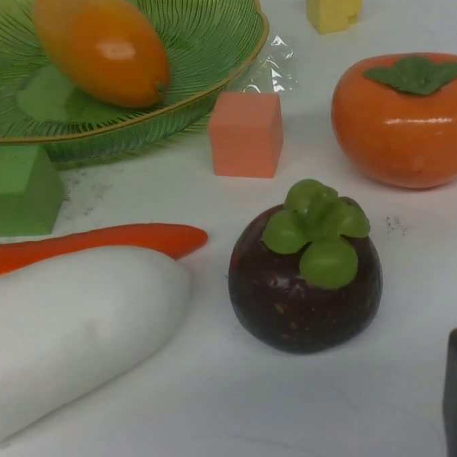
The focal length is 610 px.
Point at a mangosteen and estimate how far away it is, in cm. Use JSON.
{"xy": [305, 269], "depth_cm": 22.3}
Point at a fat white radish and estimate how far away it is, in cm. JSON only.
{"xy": [17, 344], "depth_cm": 21.1}
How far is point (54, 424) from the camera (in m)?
0.239
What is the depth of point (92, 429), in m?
0.237
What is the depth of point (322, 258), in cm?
22.0
